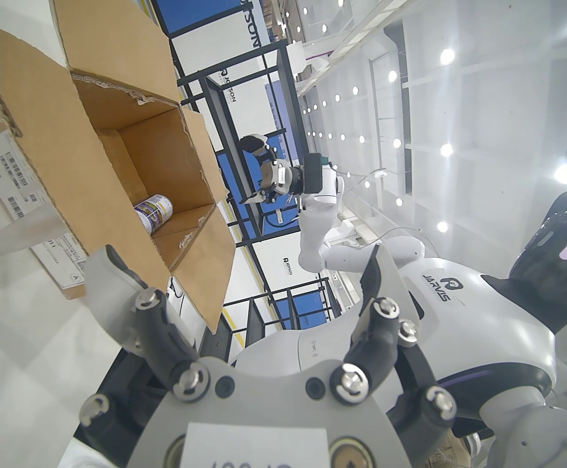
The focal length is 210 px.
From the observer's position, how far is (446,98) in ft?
11.538

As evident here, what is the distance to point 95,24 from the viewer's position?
0.669 ft

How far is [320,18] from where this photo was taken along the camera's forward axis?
171.52 inches

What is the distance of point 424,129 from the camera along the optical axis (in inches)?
161.00

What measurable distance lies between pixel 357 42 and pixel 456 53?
6.725ft

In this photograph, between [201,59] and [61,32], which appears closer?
[61,32]

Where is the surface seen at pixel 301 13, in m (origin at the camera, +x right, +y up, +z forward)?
(0.673, 4.894, 4.313)

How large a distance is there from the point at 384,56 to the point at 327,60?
4.171 feet

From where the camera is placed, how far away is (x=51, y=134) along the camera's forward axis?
145mm

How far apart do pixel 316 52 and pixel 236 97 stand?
3.294 metres

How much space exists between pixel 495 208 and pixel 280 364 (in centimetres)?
491.9

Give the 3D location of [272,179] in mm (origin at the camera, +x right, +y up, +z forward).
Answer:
(3, 117, 427)

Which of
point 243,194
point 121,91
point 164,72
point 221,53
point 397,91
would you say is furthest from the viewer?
point 397,91

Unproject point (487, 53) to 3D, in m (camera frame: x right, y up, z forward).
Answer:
(3.236, 2.760, 2.734)

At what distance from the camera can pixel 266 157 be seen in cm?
43.0

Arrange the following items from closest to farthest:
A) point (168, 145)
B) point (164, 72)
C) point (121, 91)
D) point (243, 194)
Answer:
1. point (121, 91)
2. point (164, 72)
3. point (168, 145)
4. point (243, 194)

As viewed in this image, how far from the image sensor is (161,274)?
24.4 cm

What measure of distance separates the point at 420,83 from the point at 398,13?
130.9 cm

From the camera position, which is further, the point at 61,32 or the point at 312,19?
the point at 312,19

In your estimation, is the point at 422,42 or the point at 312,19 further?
the point at 312,19

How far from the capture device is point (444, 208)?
14.041ft

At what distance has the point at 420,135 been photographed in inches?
165.36

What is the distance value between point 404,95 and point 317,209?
5.330 metres
